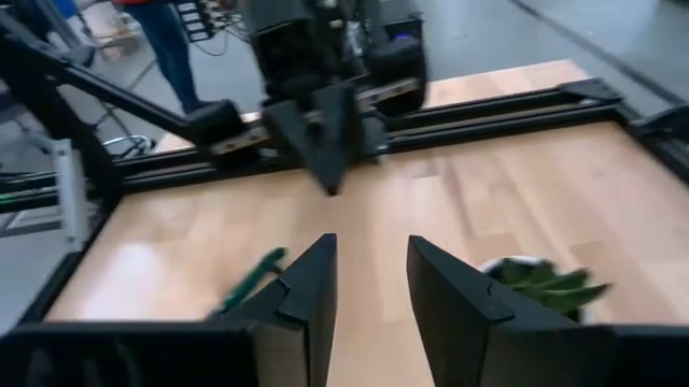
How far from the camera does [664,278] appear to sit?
29.7cm

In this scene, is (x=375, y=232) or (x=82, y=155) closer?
(x=375, y=232)

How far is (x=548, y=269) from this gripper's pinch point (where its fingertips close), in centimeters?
18.0

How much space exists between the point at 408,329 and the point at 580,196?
9.61 inches

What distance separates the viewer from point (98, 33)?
4.053 meters

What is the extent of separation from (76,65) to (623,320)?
61.2cm

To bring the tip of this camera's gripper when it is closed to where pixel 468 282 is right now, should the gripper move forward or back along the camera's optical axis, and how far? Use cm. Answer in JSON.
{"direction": "back", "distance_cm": 3.5}

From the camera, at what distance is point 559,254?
0.332 m

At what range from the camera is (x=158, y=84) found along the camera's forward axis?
3079 mm

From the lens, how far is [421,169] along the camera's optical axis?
45.5 cm

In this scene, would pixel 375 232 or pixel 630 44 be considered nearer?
pixel 375 232

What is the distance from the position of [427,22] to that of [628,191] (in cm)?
324.0

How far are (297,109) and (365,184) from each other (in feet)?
0.703

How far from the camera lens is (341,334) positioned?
31.2 cm

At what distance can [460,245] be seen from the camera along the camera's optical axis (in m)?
0.359

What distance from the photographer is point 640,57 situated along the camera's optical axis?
2113mm

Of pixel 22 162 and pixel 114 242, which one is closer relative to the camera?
pixel 114 242

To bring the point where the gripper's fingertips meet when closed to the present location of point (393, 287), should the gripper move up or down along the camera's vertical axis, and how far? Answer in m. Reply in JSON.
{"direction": "down", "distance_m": 0.074}

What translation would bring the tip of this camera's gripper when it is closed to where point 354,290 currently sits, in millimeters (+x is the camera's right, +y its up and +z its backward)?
(1, -78, -233)

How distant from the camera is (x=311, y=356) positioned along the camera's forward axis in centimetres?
6.5

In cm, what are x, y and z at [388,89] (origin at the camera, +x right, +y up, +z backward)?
(3.5, 8.0, -27.1)

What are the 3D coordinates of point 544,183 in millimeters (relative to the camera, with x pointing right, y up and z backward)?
(233, 10, -401)

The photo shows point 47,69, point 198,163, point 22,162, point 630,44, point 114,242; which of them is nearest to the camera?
point 47,69

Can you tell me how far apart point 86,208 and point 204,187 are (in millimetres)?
160

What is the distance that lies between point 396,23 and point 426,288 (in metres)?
2.020

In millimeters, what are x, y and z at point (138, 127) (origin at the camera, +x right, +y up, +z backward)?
(-1436, 456, -2431)

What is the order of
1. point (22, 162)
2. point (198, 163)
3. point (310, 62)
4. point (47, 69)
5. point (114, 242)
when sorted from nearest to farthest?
point (310, 62)
point (47, 69)
point (114, 242)
point (198, 163)
point (22, 162)
